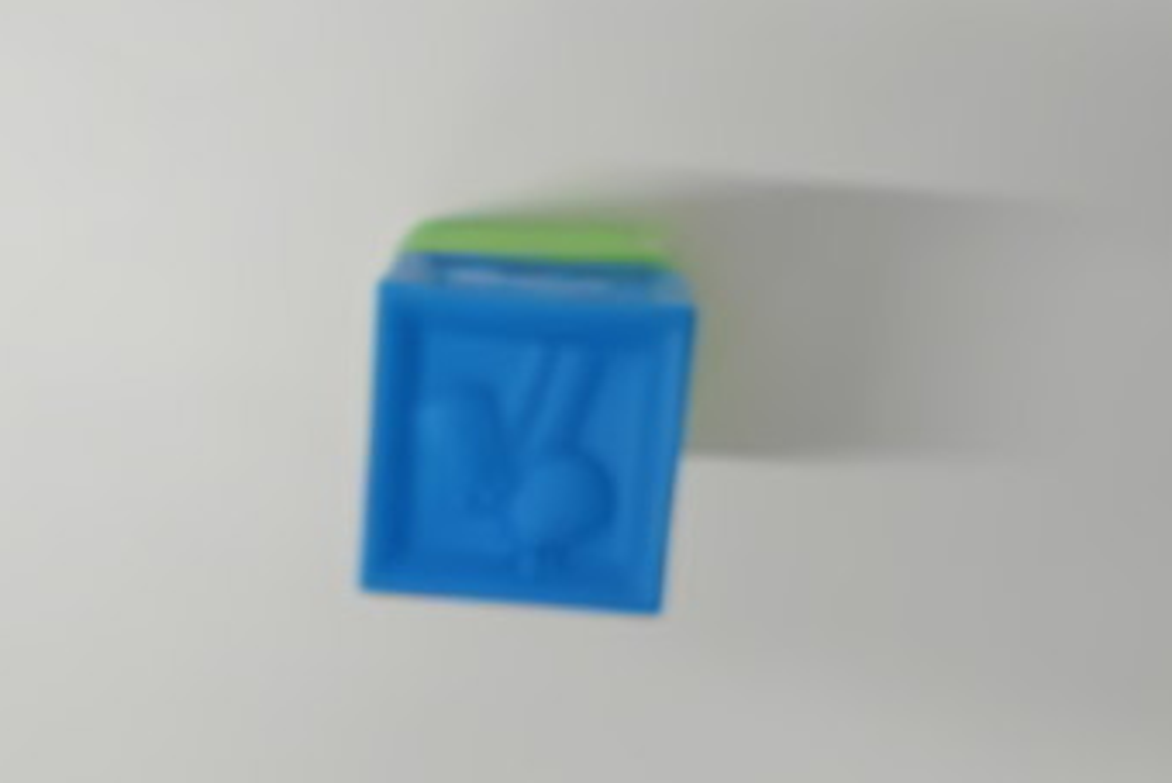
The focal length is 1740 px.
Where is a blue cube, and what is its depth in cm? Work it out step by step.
Location: (529, 377)
Endpoints: (374, 417), (680, 440)
Size in the image = sqrt((680 - 374)^2 + (440 - 417)^2) = 307 px
True size ≈ 5.2 cm
Depth = focal length * true size / size in the image = 1740 * 5.2 / 307 = 29.5 cm
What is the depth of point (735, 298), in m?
0.387
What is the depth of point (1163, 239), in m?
0.384
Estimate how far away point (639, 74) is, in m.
0.374
